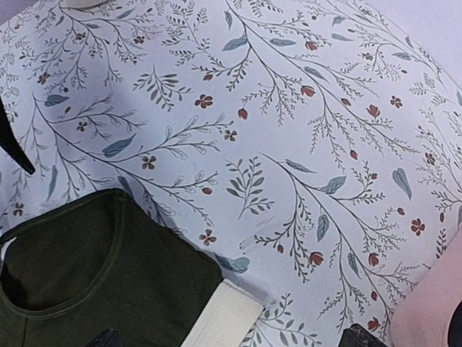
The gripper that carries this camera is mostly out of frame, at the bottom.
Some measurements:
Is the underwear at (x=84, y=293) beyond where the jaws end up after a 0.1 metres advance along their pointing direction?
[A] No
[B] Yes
[A]
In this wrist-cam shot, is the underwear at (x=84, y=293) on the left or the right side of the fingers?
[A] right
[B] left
[B]
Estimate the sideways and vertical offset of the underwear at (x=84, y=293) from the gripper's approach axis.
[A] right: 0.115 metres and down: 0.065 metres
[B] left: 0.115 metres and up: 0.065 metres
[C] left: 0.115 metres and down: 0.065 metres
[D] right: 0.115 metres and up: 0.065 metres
[C]
